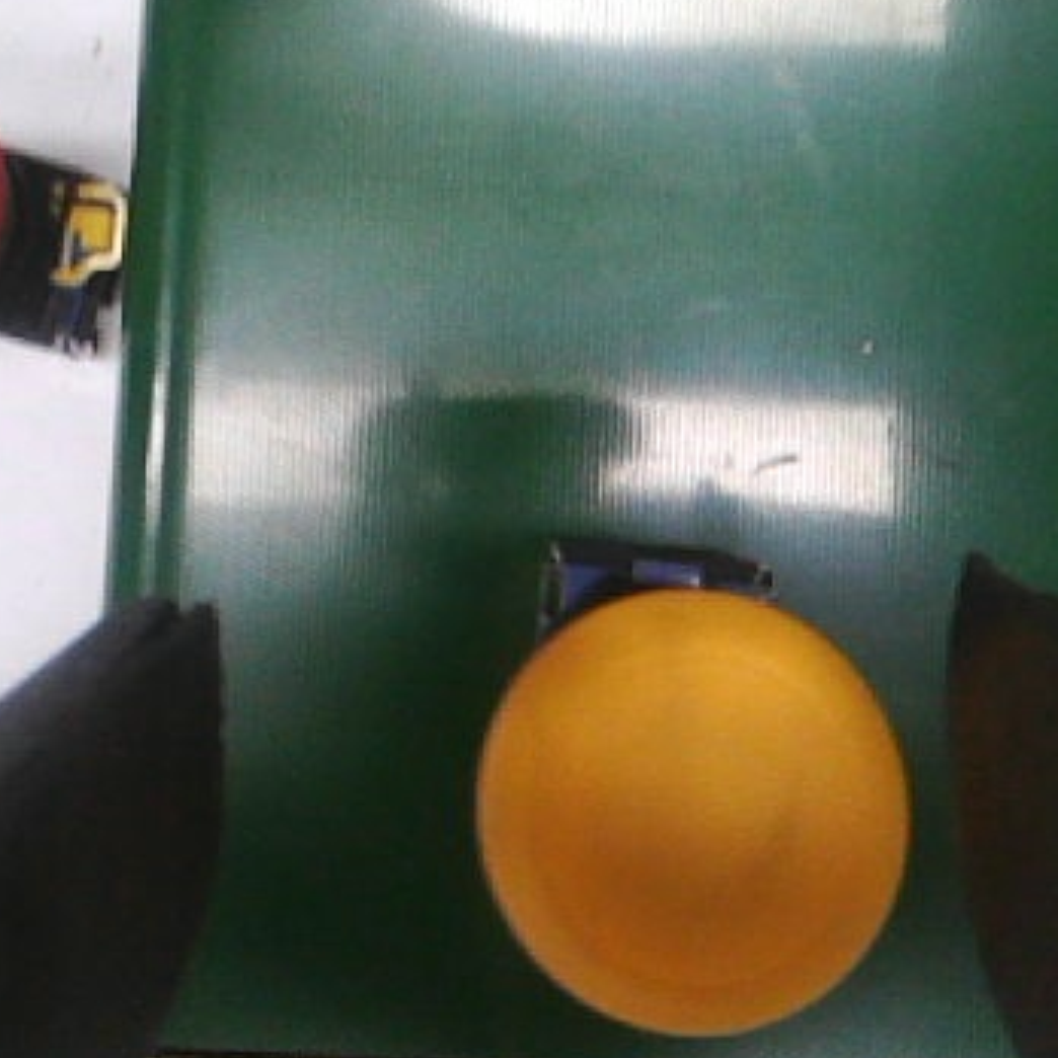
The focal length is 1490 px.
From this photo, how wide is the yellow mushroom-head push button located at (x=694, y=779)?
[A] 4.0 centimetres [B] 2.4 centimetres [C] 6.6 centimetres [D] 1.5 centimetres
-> [A]
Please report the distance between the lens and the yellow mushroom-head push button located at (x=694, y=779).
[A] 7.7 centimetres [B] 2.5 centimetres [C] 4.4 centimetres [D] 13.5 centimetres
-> [D]
